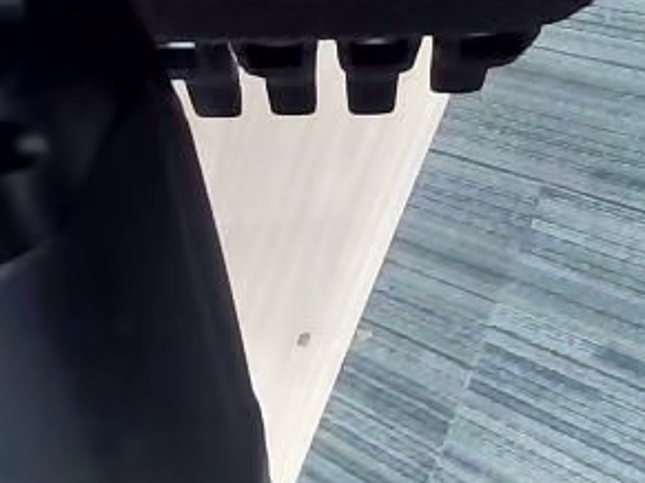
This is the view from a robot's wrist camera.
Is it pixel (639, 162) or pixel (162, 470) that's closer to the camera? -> pixel (162, 470)
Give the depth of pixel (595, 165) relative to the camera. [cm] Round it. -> 59
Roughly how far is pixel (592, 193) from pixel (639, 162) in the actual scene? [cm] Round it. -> 4
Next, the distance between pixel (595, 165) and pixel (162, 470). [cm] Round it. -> 59
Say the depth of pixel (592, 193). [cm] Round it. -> 59
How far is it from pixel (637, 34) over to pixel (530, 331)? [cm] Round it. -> 28
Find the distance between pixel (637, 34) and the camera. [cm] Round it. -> 59
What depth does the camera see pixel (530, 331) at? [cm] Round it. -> 60
